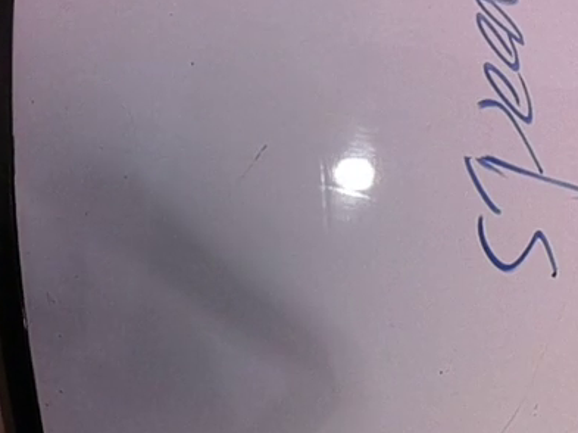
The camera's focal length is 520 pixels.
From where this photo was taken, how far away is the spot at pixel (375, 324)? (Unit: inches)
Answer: About 5.6 in
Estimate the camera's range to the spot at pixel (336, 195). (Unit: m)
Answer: About 0.141 m
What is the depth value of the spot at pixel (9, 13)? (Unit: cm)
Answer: About 9.3 cm
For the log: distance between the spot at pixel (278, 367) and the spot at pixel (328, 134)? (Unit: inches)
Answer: About 2.5 in
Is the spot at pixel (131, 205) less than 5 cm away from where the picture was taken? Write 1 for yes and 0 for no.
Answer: 0
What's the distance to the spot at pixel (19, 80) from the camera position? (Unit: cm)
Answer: About 9.4 cm
